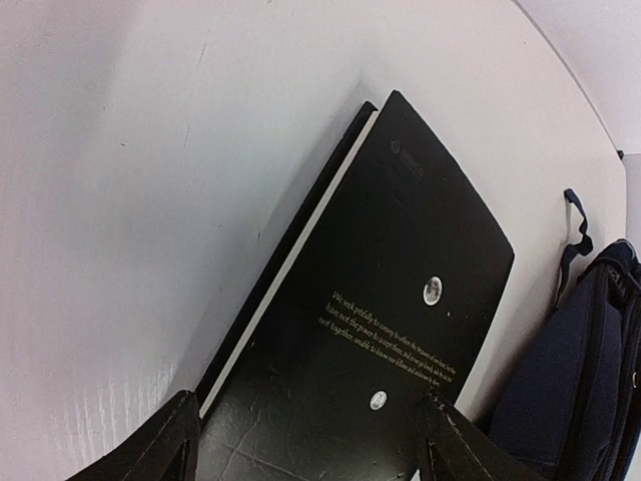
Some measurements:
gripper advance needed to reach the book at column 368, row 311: 4.9 cm
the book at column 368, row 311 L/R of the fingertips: right
